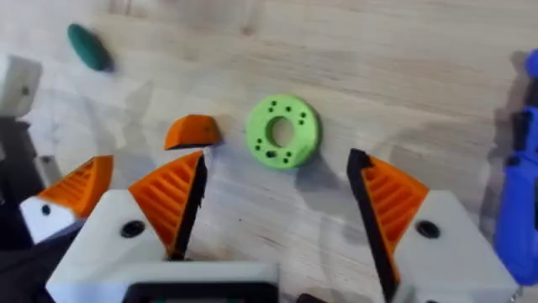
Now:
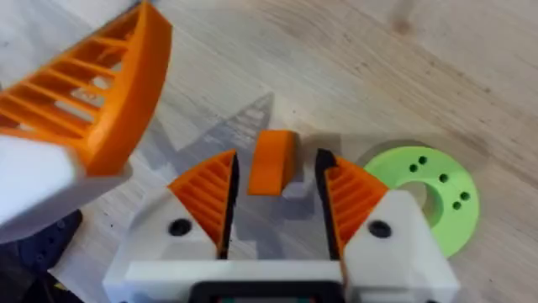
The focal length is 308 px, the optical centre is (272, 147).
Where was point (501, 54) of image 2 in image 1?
[303, 22]
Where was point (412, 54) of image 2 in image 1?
[256, 44]
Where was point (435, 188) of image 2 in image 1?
[286, 116]
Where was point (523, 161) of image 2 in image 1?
[338, 80]
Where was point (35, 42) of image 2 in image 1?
[72, 119]
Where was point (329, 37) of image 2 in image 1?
[210, 53]
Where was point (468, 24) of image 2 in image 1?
[280, 14]
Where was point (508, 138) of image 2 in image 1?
[325, 70]
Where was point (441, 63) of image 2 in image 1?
[273, 42]
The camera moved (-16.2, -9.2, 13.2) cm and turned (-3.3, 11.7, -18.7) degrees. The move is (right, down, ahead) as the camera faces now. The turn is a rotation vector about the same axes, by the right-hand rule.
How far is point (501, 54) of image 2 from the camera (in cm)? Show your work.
Match in image 1: (303, 22)
Lens distortion: small
With the camera's turn undone = (303, 22) rotated by (3.3, -11.7, 18.7) degrees = (283, 10)
Parallax in x = 283 - 501 = -218 px
Pixels from centre = 283 - 272 = 11 px
Depth = (focal length · move right - pixels from centre · move ahead) / parallax = (308 · (-16.2) - 11 · 13.2) / (-218) = (-4989.6 - 145.2) / (-218) = -5134.8 / (-218) = 23.6 cm
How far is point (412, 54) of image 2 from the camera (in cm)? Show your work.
Match in image 1: (256, 44)
Lens distortion: small
With the camera's turn undone = (256, 44) rotated by (3.3, -11.7, 18.7) degrees = (230, 12)
Parallax in x = 230 - 412 = -182 px
Pixels from centre = 230 - 272 = -42 px
Depth = (focal length · move right - pixels from centre · move ahead) / parallax = (308 · (-16.2) - (-42) · 13.2) / (-182) = (-4989.6 - (-554.4)) / (-182) = -4435.2 / (-182) = 24.4 cm
